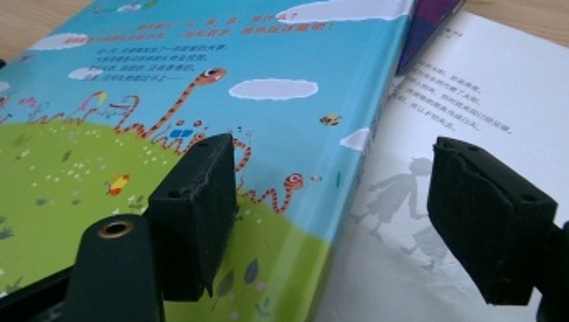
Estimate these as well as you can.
Prompt: is pixel (431,223) closer than 20 centimeters to the camera
Return a boolean.
Response: True

Prompt: Tell me the distance between the camera and pixel (122,45). Use a full sentence.
Response: Measured from the camera, pixel (122,45) is 22.0 centimeters away.

Prompt: Looking at this photo, what's the depth of pixel (446,131)? Use a full sentence.
Response: The z-distance from the camera to pixel (446,131) is 14.4 centimeters.

Prompt: Depth-wise, which is further back, pixel (456,73) or pixel (403,260)? Use a full sentence.
Response: Checking pixel (456,73) against pixel (403,260), the farther from the camera turns out to be pixel (456,73).

Prompt: i need the depth for pixel (263,139)
Use a full sentence.
Response: Measured from the camera, pixel (263,139) is 11.4 centimeters away.

